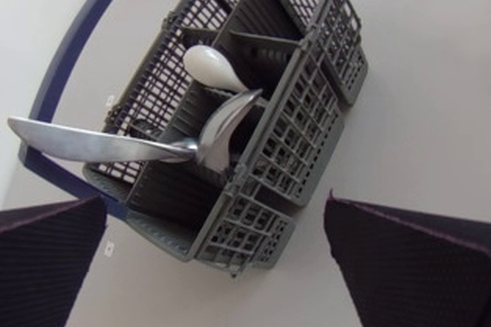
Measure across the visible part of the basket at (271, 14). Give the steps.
Actual size ≈ 18.5 cm
Edges: (144, 59), (329, 156)
Size in pixels = √((329 - 144)² + (156 - 59)²) = 209 px
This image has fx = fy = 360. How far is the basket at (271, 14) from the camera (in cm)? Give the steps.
Distance from the camera = focal length × actual size / size in pixels = 360 × 18.5 / 209 = 31.9 cm
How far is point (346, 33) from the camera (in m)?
0.26
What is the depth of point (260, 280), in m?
0.28
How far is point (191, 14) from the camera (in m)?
0.34
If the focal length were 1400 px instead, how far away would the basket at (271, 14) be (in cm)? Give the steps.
Distance from the camera = focal length × actual size / size in pixels = 1400 × 18.5 / 209 = 123.9 cm
